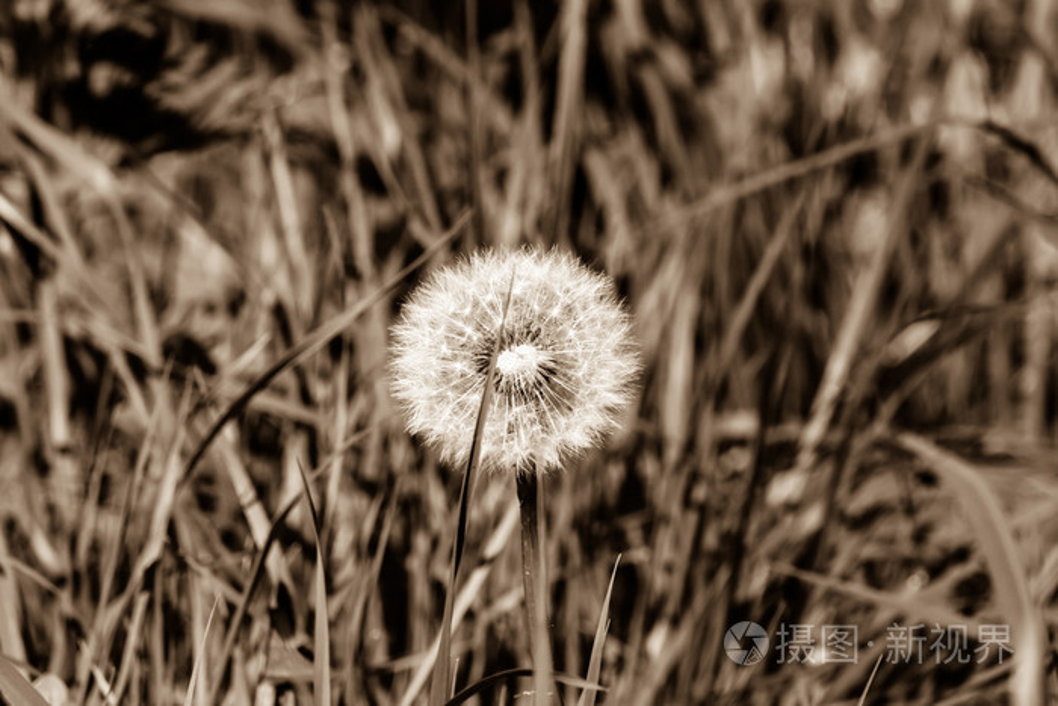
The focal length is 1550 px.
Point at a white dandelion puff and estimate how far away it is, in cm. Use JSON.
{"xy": [532, 359], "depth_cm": 26.7}
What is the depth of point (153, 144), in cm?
42.5
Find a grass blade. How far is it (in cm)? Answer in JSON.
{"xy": [316, 343], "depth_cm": 28.6}
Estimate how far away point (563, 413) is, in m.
0.274
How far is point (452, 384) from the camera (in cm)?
27.6
